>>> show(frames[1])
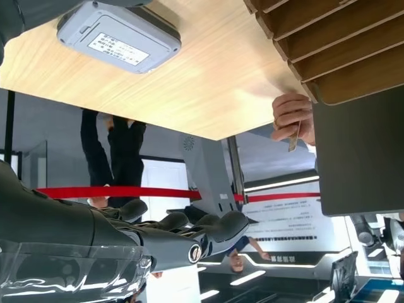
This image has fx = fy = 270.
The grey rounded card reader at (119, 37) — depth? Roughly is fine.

It's 29 centimeters away.

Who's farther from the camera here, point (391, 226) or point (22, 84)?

Point (391, 226), I'd say.

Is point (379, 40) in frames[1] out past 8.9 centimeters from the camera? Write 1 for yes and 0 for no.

1

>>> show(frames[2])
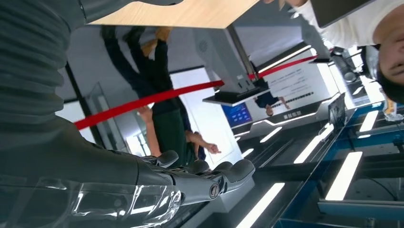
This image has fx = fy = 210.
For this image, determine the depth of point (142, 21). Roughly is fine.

It's 52 centimeters away.

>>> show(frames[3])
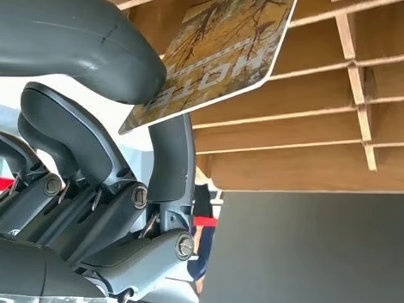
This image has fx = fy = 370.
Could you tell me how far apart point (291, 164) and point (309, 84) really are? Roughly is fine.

Just about 6 centimeters.

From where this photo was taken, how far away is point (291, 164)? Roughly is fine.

I'd say 23 centimeters.

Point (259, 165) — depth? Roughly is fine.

Maybe 24 centimeters.

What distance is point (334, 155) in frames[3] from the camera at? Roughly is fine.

Point (334, 155) in frames[3] sits about 22 centimeters away.

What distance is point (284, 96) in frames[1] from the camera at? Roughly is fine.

51 centimeters.

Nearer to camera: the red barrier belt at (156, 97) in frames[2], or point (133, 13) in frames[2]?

Point (133, 13) in frames[2] is closer to the camera.

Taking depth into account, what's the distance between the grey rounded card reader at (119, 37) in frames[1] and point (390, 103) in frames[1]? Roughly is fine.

The distance is about 29 centimeters.

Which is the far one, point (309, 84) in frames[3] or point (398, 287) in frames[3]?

Point (398, 287) in frames[3] is farther.

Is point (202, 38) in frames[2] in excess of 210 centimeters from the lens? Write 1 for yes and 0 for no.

0

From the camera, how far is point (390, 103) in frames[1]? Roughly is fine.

I'd say 28 centimeters.

